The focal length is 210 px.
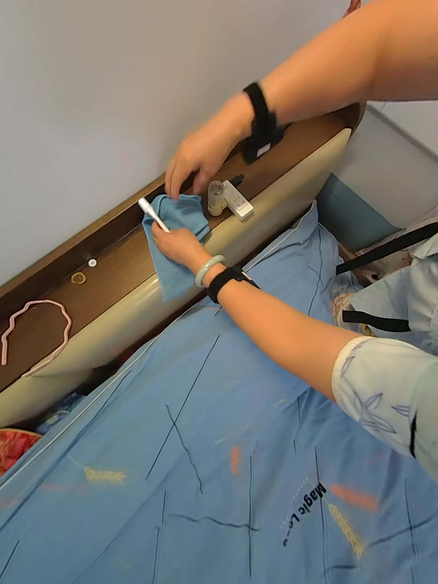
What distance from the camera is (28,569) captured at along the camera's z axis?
434 millimetres

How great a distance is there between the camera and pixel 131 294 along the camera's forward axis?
17.34 inches

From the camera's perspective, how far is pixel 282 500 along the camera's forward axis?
0.566 m

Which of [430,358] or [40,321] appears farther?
[40,321]

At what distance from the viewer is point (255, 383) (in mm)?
558

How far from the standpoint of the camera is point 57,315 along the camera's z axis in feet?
1.389

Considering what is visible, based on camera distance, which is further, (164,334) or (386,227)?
(386,227)

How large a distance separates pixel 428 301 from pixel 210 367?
437 mm

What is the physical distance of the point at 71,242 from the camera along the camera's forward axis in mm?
397

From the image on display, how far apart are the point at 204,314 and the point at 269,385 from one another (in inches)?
10.45

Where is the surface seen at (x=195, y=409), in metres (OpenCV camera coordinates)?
(-0.060, 0.298, 0.524)

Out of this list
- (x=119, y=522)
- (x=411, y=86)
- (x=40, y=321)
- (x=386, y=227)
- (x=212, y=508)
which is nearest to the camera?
(x=411, y=86)

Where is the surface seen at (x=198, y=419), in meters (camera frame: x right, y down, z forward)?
(-0.053, 0.324, 0.526)

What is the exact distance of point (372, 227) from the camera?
0.697m

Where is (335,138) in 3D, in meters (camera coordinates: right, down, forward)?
(0.292, -0.384, 0.517)

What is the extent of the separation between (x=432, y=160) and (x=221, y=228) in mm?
766

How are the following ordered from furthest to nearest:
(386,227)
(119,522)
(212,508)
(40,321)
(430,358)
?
1. (386,227)
2. (212,508)
3. (119,522)
4. (40,321)
5. (430,358)

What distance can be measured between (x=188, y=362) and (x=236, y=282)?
30.9cm

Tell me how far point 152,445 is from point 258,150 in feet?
2.229

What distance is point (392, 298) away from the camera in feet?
1.627

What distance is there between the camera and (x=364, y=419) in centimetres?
19.9

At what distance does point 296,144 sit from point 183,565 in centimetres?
122.2

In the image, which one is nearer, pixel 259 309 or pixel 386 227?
pixel 259 309
